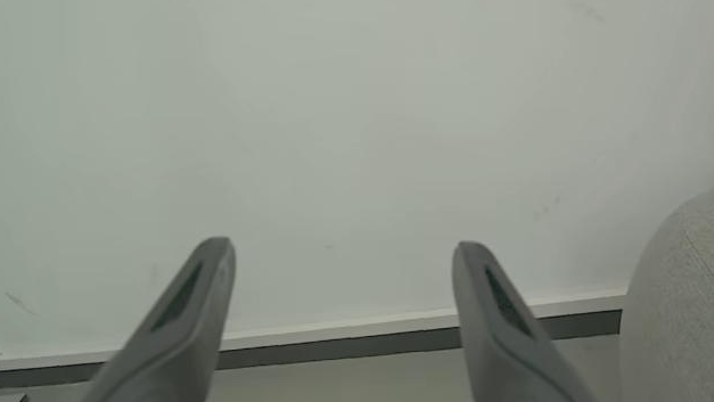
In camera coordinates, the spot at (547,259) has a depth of 727 millimetres.
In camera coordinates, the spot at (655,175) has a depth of 655 millimetres.
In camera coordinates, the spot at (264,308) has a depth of 828 millimetres.
